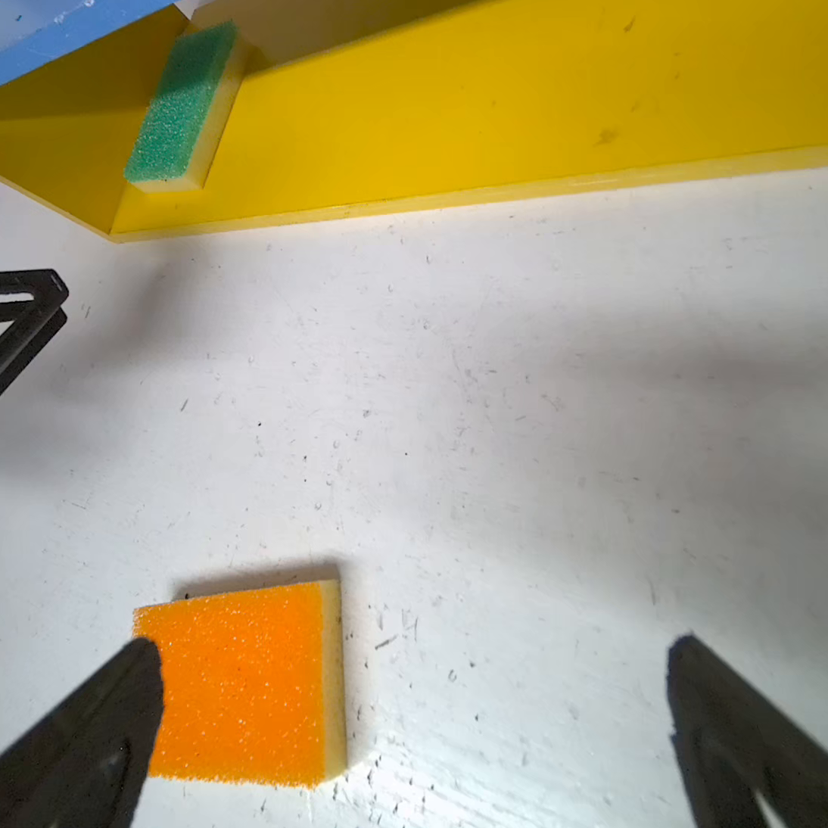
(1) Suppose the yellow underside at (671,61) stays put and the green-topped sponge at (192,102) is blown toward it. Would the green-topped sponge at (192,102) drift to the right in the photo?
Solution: yes
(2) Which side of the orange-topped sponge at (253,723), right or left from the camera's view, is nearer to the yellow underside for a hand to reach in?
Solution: right
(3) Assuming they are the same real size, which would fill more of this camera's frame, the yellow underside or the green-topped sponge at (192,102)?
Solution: the yellow underside
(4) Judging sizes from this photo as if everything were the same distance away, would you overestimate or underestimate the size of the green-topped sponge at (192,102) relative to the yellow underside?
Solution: underestimate
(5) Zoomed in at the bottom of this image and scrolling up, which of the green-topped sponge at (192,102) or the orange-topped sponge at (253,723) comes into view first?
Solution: the orange-topped sponge
